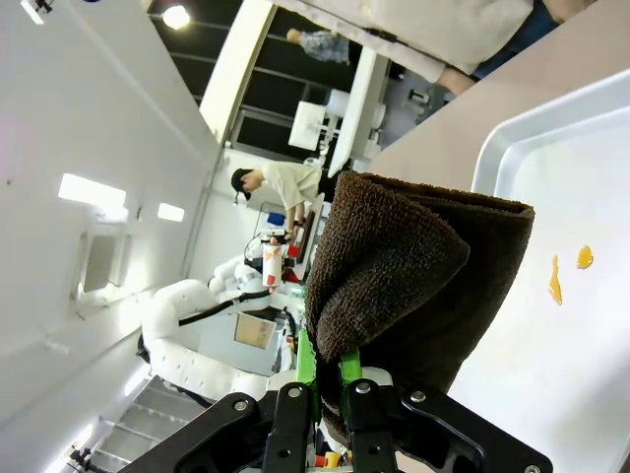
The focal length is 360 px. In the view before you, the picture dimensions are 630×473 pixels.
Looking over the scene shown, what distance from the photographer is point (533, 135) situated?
1.095 feet

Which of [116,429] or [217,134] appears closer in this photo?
[116,429]

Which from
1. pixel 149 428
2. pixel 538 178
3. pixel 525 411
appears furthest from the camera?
pixel 149 428

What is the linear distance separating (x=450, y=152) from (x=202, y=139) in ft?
15.650

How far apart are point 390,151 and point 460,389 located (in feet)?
2.425

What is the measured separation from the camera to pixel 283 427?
8.4 centimetres

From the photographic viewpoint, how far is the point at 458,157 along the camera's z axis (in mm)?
532

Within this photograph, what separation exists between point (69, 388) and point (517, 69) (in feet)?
11.028

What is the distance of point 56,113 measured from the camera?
1.702m

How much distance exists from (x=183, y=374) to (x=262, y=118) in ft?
17.682

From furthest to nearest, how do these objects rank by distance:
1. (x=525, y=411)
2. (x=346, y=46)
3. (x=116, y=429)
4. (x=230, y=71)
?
1. (x=230, y=71)
2. (x=346, y=46)
3. (x=116, y=429)
4. (x=525, y=411)

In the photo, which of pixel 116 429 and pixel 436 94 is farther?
pixel 116 429

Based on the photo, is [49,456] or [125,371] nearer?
[49,456]

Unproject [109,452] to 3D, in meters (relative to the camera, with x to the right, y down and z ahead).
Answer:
(-1.981, 2.022, 2.639)

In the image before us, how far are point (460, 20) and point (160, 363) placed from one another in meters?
1.065

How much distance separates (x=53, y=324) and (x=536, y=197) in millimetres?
2862

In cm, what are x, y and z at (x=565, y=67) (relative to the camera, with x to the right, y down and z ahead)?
(27.1, -19.0, 28.8)

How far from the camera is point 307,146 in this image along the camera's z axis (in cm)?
511.5

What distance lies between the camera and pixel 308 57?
5497 mm

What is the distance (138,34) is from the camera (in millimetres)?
2294

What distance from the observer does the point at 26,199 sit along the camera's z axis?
63.79 inches

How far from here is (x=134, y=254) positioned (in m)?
3.411

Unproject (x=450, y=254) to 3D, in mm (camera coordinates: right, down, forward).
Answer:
(41, 4, 105)
